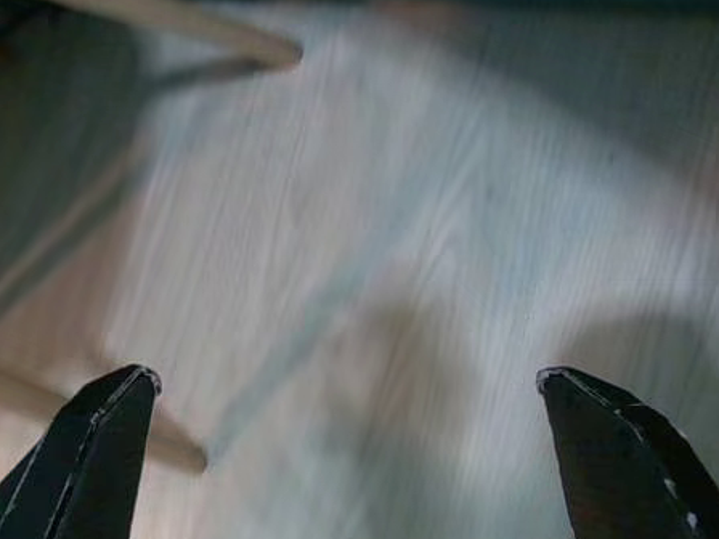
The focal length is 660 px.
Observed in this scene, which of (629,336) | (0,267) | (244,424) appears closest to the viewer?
(629,336)

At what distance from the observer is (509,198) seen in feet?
1.567

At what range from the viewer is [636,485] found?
3.29 inches

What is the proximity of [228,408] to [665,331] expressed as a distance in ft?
1.067

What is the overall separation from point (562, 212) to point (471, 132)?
9.2cm

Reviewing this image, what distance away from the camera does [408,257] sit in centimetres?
49.6

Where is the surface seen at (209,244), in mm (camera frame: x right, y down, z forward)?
(-131, -22, 564)

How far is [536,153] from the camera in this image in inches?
18.78

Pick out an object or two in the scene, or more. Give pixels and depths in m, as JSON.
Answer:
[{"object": "floor", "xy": [435, 323], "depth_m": 0.479}]

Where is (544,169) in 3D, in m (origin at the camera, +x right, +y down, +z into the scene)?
(0.129, -0.070, 0.473)

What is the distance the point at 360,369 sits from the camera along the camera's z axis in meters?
0.493

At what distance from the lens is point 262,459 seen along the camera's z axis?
1.664 ft

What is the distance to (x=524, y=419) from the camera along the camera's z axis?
444 millimetres

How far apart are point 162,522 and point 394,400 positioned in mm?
229

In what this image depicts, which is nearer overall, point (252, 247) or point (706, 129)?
point (706, 129)

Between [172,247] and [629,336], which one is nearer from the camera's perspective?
[629,336]

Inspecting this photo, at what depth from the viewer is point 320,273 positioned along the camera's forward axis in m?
0.521

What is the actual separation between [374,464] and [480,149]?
243 mm
